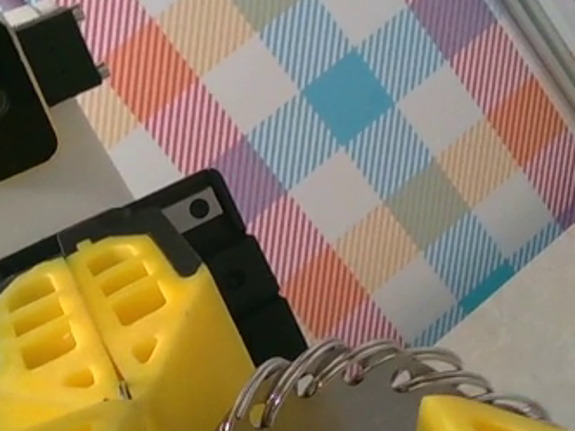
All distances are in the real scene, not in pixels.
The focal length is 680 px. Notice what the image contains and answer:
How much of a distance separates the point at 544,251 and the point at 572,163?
15.0cm

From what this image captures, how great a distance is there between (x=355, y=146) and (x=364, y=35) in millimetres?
137

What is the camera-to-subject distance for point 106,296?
13.9cm

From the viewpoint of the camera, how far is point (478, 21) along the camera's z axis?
0.86 metres

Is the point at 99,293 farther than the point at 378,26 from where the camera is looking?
No

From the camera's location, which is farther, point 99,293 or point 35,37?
point 35,37

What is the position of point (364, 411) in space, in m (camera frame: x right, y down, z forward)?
(0.012, 0.031, 0.112)

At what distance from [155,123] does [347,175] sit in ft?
0.80

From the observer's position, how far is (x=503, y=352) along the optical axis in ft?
2.44

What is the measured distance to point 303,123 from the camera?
83.3 centimetres

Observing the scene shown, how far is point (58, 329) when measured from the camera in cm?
13.4

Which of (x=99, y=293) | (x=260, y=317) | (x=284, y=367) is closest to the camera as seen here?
(x=284, y=367)

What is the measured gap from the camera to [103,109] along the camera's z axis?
0.78m

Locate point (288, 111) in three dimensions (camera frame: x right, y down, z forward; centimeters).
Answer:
(0.1, -12.7, 82.6)

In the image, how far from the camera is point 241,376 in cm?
13.3

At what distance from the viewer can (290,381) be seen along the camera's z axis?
0.11 metres

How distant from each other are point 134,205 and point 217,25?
0.64 metres
